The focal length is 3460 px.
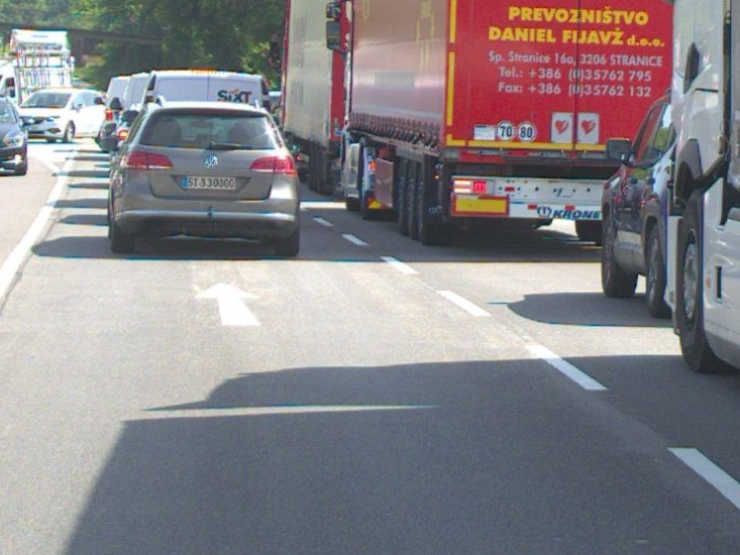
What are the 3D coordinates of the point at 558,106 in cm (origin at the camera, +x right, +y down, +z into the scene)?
(184, -165, 3365)

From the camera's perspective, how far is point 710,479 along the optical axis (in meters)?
14.1

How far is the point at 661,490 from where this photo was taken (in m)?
13.7

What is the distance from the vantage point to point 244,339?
2152 centimetres

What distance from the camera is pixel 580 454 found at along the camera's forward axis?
15113 mm

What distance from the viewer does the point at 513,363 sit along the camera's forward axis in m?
20.0

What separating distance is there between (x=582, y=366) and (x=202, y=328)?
3.56 metres

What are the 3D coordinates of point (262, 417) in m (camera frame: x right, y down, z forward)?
(-0.52, 0.67, 16.70)

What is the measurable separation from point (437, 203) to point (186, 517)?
25517 mm

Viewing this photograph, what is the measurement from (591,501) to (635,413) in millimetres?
3634

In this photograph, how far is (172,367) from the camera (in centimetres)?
1931

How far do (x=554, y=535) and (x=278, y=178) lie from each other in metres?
19.8

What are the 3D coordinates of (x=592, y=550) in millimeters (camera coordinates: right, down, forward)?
(761, 927, 11891)

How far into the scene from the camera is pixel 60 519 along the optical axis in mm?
12639

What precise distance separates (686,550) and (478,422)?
4.55 metres

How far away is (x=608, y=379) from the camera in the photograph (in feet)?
62.0

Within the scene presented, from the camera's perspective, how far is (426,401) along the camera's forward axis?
17587 mm
